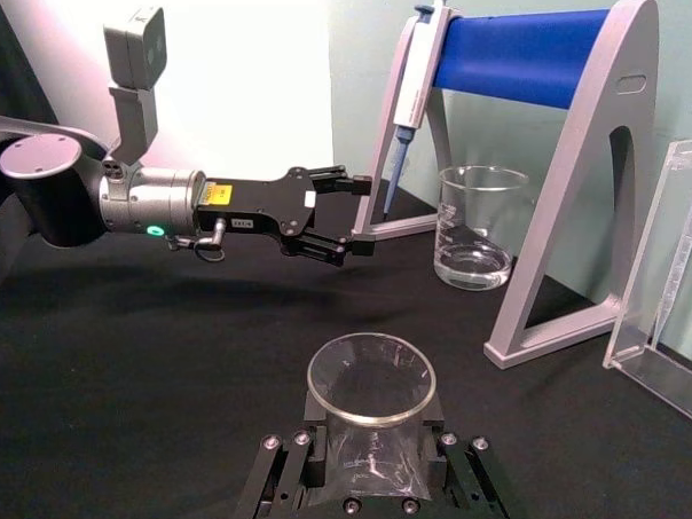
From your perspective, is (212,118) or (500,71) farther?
(212,118)

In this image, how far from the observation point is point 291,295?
48.6 cm

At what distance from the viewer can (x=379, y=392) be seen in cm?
16.5

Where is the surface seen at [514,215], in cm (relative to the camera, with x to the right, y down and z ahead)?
(17.6, -4.5, 46.6)

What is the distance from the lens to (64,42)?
803 mm

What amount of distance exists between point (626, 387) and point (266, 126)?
0.86 meters

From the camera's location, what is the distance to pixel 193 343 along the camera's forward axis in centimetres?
41.5

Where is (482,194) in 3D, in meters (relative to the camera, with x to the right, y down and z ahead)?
(0.134, -0.064, 0.440)

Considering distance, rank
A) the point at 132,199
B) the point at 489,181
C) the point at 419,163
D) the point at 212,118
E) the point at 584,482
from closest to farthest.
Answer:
1. the point at 584,482
2. the point at 132,199
3. the point at 489,181
4. the point at 419,163
5. the point at 212,118

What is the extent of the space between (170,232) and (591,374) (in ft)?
1.21

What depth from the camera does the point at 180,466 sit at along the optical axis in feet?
0.97

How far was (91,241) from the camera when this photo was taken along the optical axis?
0.39 meters

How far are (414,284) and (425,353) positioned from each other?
121mm

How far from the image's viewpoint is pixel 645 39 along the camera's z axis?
0.962 feet

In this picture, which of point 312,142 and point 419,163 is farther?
point 312,142

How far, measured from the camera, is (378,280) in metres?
0.51

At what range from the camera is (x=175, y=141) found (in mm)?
953

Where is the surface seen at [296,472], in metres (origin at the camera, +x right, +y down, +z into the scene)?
(-0.014, 0.058, 0.123)

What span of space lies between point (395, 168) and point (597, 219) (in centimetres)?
21.7

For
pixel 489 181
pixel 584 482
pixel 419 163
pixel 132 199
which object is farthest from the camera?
pixel 419 163

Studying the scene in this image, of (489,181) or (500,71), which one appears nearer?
(500,71)

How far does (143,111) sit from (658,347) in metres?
0.46

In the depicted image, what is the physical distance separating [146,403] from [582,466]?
0.32m
